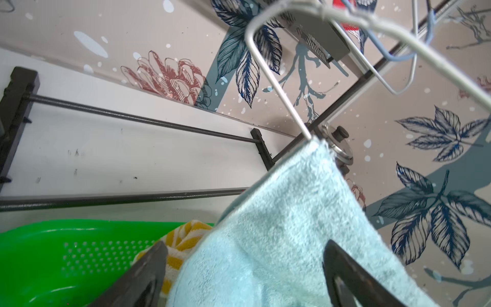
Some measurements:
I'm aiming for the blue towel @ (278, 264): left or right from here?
right

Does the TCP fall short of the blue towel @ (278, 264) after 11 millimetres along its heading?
yes

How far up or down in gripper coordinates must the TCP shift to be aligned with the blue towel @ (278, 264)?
down by 49 millimetres

